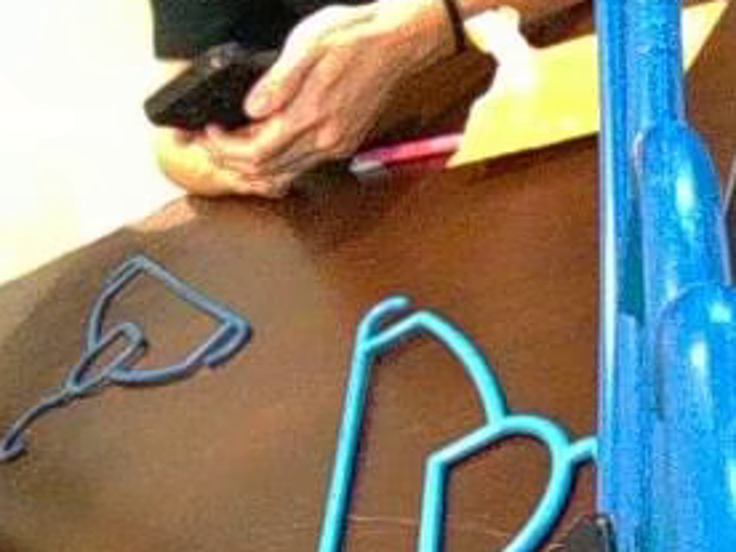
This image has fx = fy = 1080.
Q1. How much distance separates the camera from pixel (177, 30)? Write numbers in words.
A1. One hundred five centimetres.

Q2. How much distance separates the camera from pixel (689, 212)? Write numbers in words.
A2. Eight centimetres.

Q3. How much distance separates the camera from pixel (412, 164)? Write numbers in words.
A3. Seventy-one centimetres.

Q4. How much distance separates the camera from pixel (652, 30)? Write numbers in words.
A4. Eleven centimetres.

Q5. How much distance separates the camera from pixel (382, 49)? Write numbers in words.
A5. Seventy-one centimetres.

